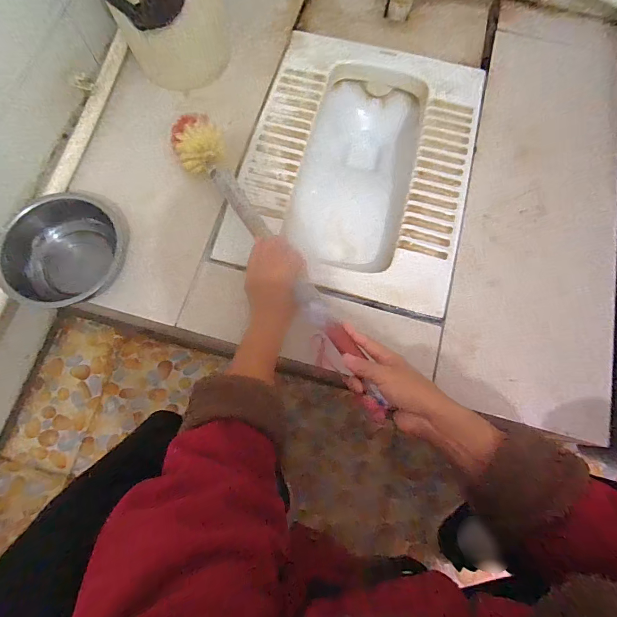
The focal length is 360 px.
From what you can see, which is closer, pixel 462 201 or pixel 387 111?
pixel 462 201

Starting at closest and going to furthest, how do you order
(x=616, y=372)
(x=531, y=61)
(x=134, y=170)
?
1. (x=616, y=372)
2. (x=134, y=170)
3. (x=531, y=61)

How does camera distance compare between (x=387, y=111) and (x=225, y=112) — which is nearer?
(x=225, y=112)

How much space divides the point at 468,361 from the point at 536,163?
0.37 meters

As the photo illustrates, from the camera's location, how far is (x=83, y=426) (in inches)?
28.56

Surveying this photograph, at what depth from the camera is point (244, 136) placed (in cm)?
68.2

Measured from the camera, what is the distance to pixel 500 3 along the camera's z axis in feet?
2.58

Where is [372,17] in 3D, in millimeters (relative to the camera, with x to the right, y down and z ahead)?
(146, -662, 815)

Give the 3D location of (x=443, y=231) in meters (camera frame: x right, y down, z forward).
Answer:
(0.238, -0.136, 0.629)

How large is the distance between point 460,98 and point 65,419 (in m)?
1.02

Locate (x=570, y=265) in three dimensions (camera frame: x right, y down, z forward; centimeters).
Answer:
(44.2, -7.3, 60.5)

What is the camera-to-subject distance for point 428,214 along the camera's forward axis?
0.64 meters

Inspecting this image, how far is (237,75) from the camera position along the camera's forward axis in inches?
28.22

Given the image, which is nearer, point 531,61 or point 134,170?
point 134,170

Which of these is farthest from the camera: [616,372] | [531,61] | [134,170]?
[531,61]

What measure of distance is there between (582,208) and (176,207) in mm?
716

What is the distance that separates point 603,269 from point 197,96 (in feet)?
2.64

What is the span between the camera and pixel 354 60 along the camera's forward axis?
0.77m

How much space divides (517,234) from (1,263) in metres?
0.84

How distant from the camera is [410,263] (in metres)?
0.61

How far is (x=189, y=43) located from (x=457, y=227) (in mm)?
599

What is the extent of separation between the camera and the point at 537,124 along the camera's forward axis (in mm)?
672

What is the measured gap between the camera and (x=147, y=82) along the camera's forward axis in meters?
0.69
